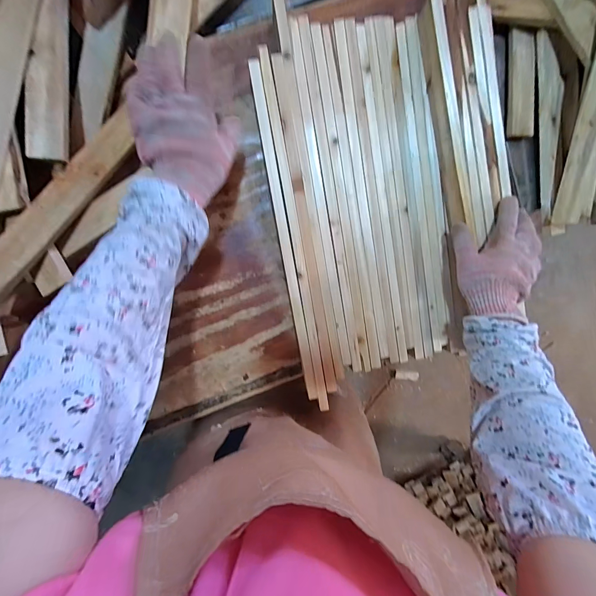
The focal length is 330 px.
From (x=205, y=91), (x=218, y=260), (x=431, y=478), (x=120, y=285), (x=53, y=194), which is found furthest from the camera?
(x=431, y=478)

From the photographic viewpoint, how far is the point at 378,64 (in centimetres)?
45.4

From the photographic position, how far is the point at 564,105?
0.53 meters

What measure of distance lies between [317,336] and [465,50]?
1.433 feet

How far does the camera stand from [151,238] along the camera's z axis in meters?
0.32

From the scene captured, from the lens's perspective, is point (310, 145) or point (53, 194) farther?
point (310, 145)

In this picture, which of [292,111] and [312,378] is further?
[312,378]

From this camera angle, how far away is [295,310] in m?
0.49

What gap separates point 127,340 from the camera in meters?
0.29

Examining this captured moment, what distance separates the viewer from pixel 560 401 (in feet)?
1.15

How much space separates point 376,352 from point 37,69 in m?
0.56

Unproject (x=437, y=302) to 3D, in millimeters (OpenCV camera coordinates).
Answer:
(220, 7, 512)

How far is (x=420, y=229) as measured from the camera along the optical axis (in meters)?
0.49

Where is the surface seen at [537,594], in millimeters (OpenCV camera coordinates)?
(180, 223, 244)

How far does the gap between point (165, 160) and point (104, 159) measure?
0.13 metres

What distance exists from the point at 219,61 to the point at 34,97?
232mm

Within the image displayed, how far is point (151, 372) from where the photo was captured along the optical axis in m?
0.32

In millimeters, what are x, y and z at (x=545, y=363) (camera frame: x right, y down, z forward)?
(291, 77, 383)

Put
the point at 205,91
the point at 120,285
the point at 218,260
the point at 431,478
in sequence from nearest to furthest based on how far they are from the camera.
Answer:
1. the point at 120,285
2. the point at 205,91
3. the point at 218,260
4. the point at 431,478

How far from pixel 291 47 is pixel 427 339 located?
463mm

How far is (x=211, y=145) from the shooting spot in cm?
35.4

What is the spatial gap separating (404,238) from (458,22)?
28.0 cm

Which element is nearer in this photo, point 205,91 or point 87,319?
point 87,319
